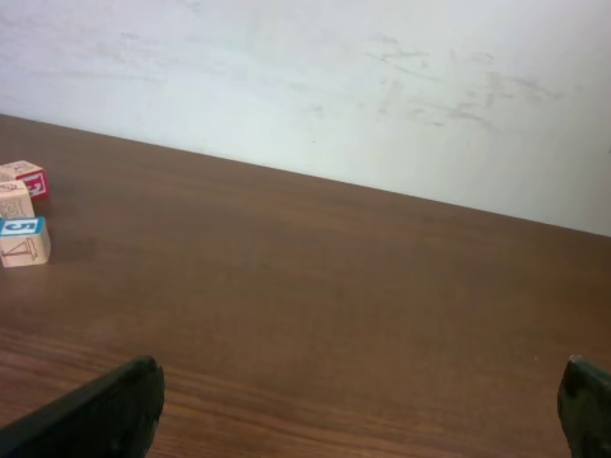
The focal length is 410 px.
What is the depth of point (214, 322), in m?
0.335
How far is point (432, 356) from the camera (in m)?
0.347
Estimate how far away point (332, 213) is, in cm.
54.0
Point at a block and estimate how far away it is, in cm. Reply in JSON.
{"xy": [24, 243], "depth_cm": 34.1}
